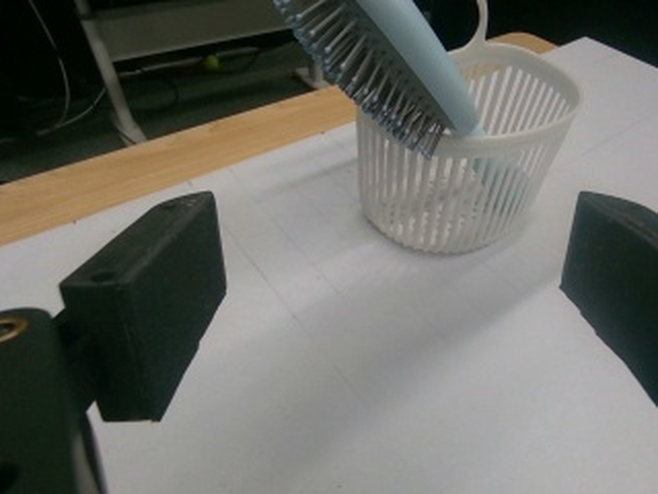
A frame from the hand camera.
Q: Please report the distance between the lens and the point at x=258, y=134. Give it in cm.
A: 42.4 cm
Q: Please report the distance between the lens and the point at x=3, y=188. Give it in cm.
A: 37.0 cm
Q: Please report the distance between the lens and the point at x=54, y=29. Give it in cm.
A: 134.0 cm
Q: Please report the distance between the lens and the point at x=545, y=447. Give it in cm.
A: 20.3 cm
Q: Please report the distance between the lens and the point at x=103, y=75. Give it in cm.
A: 142.8 cm
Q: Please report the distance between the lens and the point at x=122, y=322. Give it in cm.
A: 7.0 cm
